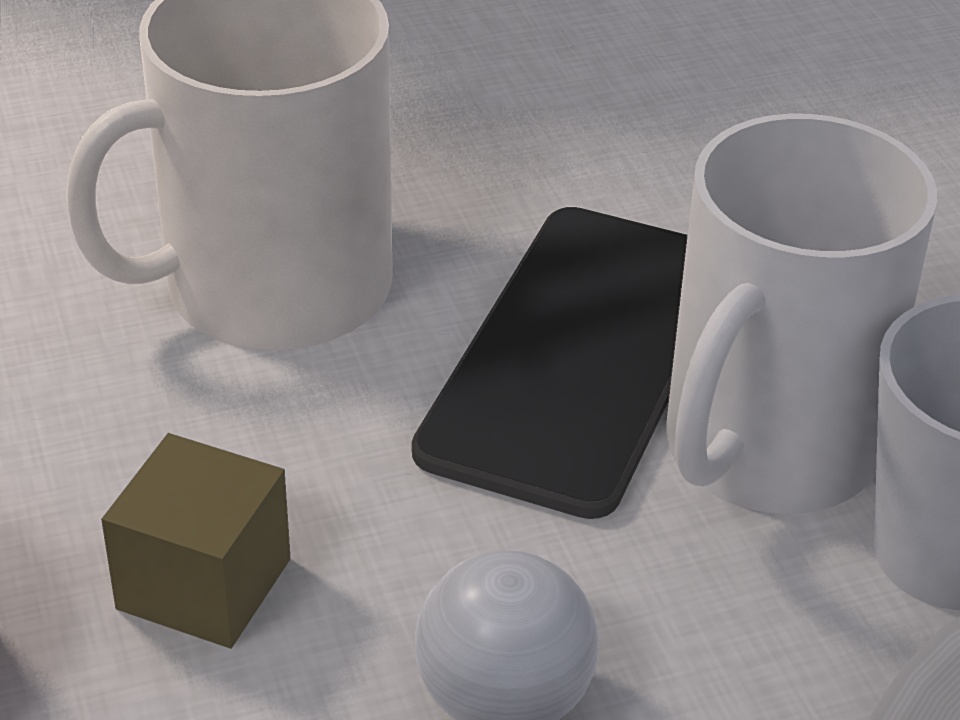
(1) How wide does the hand have to open to take the mug seen at (792, 307), in inches?
Solution: 2.7 in.
(2) What's the real length of the mug seen at (792, 307), longest dimension, in inches?
Solution: 5.3 in.
(3) From the camera's point of view, is the cube seen at (198, 539) or the phone seen at (565, 368) farther away?
Solution: The phone.
(4) Calculate the distance from the ball seen at (506, 639) to the mug seen at (792, 307). Measure in inches.
Solution: 5.5 in.
